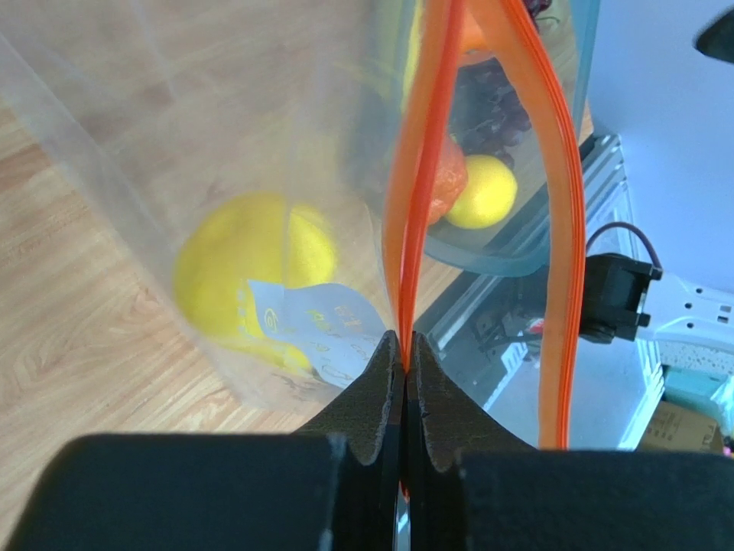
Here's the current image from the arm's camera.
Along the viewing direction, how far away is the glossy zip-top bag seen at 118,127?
Looks like 296 millimetres.

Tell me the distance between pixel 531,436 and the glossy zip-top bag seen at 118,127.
I get 584 millimetres.

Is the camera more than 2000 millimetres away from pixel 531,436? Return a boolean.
false

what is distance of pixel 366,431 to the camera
77 millimetres, roughly.

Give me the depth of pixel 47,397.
Somewhere near 289 millimetres.

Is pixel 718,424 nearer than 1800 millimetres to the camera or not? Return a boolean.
false

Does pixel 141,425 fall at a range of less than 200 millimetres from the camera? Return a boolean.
false

